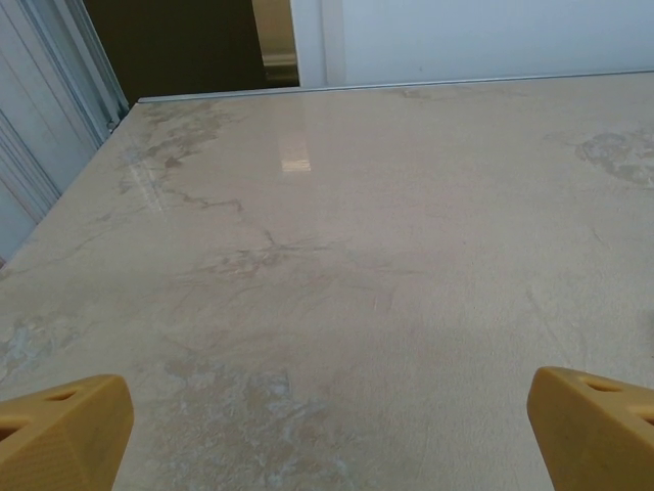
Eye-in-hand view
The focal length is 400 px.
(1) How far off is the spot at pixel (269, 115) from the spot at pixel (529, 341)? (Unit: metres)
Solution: approximately 0.334 m
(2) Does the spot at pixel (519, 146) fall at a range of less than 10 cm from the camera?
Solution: nope
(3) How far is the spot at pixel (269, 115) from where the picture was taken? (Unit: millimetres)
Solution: approximately 430 mm
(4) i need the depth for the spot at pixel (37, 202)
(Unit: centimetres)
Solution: approximately 40.6 cm
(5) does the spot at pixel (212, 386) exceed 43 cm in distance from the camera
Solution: nope
